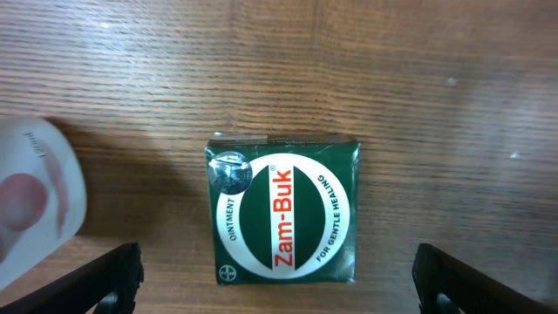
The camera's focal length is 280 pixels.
* **line length the small green box @ (283, 179) to the bottle @ (44, 203):** 9.7 cm
* **the small green box span across:** 6.0 cm
* **estimated depth of the bottle:** 11.3 cm
